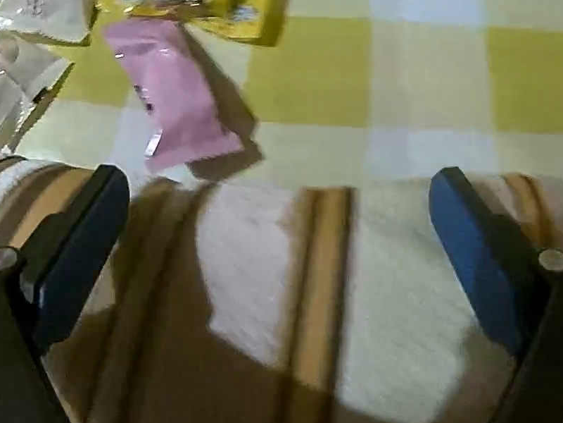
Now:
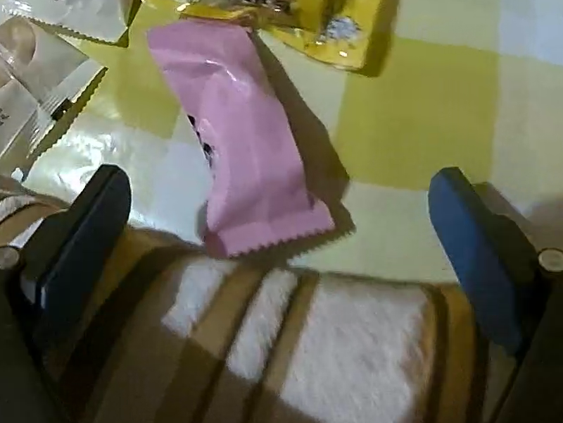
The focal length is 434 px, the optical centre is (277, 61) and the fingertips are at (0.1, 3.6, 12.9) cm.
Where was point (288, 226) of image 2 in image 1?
[207, 149]
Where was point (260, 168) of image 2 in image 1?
[184, 109]
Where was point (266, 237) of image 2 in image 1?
[189, 157]
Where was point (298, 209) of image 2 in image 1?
[213, 136]
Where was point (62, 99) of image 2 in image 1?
[41, 87]
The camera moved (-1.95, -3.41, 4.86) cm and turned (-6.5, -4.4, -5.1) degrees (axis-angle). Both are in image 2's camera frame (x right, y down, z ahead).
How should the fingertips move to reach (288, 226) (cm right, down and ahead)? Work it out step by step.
Same point in image 1: (207, 149)
Lens distortion: small
Without the rotation = (207, 149) rotated by (6.5, 4.4, 5.1) degrees = (236, 93)
Shift in y = 93 - 226 = -133 px
Pixels from centre = 93 - 61 = 32 px
Depth = (focal length * move down - pixels from centre * move ahead) / shift = (434 * (-3.41) - 32 * 4.86) / (-133) = (-1479.94 - 155.52) / (-133) = -1635.46 / (-133) = 12.3 cm
Right of the camera ~ 0.4 cm
Down from the camera ~ 4.9 cm
From the fingertips = (right, down, depth) - fingertips = (0.4, 4.9, 12.3) - (0.1, 3.6, 12.9) = (0.3, 1.3, -0.6) cm
Would the fingertips close on that exact spot? maybe
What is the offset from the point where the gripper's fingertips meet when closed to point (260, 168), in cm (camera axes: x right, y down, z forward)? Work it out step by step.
Same point in image 1: (184, 109)
Lens distortion: small
Without the rotation = (184, 109) rotated by (6.5, 4.4, 5.1) degrees = (217, 52)
Shift in y = 52 - 168 = -116 px
Pixels from centre = 52 - 61 = -9 px
Depth = (focal length * move down - pixels from centre * move ahead) / shift = (434 * (-3.41) - (-9) * 4.86) / (-116) = (-1479.94 - (-43.74)) / (-116) = -1436.2 / (-116) = 12.4 cm
Right of the camera = (x - centre x) * depth / focal length = (260 - 277) * 12.4 / 434 = -0.5 cm
Down from the camera = (y - centre y) * depth / focal length = (168 - 61) * 12.4 / 434 = 3.1 cm
From the fingertips = (right, down, depth) - fingertips = (-0.5, 3.1, 12.4) - (0.1, 3.6, 12.9) = (-0.6, -0.5, -0.5) cm
Would the fingertips close on that exact spot? yes
